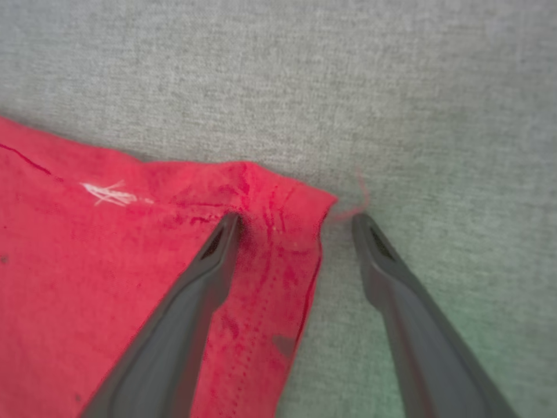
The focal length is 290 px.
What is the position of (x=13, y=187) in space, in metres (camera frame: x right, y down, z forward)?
(-0.106, -0.009, 0.114)

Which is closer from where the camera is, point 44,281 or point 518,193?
point 518,193

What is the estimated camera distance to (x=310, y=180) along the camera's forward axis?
0.303ft

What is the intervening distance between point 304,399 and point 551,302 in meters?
0.083

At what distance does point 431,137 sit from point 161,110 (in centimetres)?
9.3

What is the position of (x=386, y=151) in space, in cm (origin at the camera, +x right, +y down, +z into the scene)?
(3.4, -1.8, 8.7)

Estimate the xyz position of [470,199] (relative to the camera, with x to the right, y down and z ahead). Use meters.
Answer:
(0.059, -0.003, 0.083)

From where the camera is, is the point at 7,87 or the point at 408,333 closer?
the point at 408,333

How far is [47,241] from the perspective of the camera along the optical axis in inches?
4.39

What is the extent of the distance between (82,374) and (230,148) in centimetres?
10.2

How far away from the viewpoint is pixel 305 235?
0.092 m

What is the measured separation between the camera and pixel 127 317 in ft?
0.344

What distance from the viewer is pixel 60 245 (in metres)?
0.111

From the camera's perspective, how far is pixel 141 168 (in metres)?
0.101

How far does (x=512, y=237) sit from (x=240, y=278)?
8.7cm

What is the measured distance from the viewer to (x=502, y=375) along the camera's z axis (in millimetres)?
82

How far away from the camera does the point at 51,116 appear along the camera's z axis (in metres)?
0.115

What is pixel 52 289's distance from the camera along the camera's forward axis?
11.0cm

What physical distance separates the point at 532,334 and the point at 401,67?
0.092 meters

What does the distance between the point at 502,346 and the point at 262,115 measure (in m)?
0.106

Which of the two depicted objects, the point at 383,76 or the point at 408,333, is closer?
the point at 408,333

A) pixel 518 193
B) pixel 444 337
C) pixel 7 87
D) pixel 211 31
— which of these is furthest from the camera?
pixel 7 87

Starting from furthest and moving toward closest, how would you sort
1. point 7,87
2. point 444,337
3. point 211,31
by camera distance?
point 7,87 → point 211,31 → point 444,337
